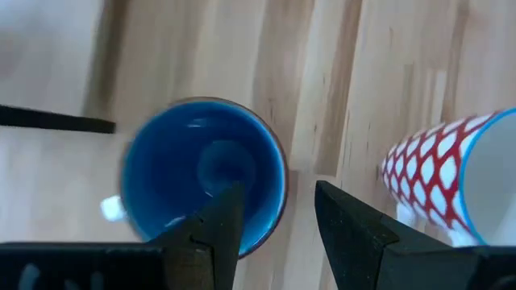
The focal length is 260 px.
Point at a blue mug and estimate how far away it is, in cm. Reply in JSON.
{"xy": [178, 180], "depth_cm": 16.3}
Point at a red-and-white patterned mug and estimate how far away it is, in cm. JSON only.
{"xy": [448, 168], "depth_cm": 14.0}
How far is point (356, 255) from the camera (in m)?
0.072
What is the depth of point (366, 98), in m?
0.237
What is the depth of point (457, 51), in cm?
24.0
